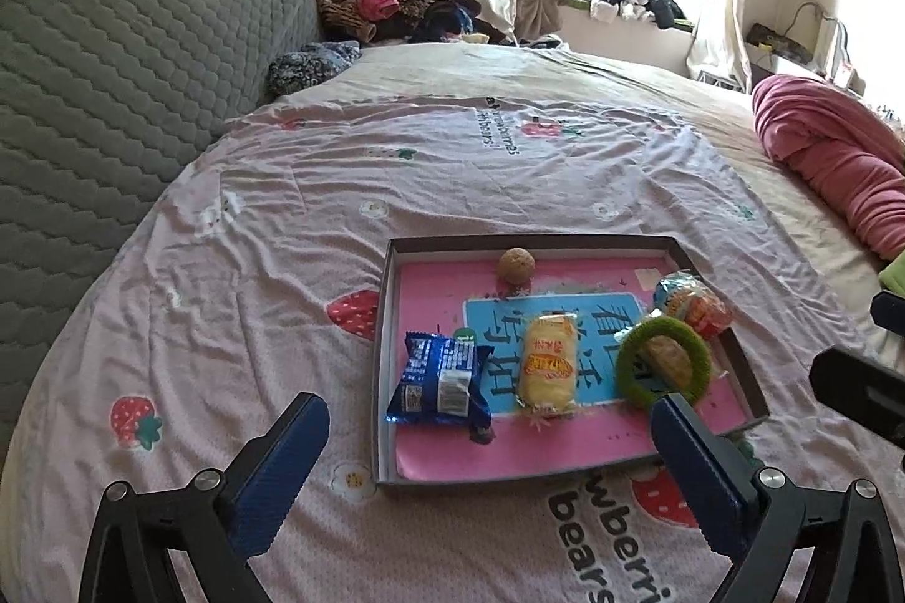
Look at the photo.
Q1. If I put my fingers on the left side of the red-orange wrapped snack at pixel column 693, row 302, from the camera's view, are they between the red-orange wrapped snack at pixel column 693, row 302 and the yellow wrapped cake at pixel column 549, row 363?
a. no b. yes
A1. b

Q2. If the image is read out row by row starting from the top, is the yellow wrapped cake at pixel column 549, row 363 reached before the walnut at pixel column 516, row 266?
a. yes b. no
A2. b

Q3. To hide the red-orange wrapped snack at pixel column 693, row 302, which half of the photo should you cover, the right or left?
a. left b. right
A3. b

